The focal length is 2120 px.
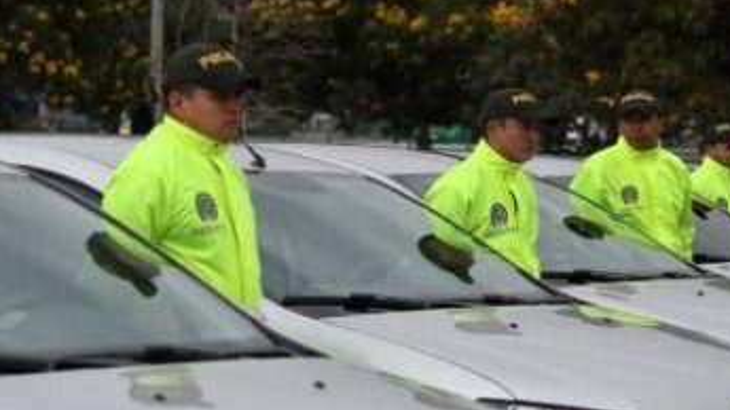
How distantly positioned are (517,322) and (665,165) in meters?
4.08

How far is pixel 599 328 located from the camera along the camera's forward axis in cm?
664

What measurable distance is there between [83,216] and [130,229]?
142 millimetres

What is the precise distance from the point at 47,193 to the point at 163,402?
1265 mm

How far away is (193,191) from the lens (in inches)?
245

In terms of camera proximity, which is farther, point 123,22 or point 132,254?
point 123,22

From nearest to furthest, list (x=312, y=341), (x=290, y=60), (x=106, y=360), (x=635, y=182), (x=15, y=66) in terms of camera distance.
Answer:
(x=106, y=360)
(x=312, y=341)
(x=635, y=182)
(x=15, y=66)
(x=290, y=60)

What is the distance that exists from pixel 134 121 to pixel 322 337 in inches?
873

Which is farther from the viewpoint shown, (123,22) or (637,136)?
(123,22)

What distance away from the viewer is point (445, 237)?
732cm

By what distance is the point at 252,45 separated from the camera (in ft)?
99.1

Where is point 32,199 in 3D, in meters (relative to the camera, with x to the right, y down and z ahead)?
(-0.84, -0.01, 5.34)

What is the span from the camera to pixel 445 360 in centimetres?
595

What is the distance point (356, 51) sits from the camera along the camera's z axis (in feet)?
103

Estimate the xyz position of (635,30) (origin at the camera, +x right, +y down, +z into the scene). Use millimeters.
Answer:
(3197, -2061, 25361)

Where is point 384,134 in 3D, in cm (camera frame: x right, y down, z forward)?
(31, -115, 3448)

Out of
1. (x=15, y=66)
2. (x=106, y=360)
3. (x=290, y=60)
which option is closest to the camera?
(x=106, y=360)

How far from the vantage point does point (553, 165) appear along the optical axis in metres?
11.4

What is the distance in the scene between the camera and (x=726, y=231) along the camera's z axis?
445 inches

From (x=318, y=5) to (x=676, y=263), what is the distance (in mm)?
22210

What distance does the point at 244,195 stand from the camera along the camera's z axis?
252 inches

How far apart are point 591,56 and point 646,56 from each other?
1.26 metres

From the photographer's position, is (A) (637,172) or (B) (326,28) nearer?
(A) (637,172)
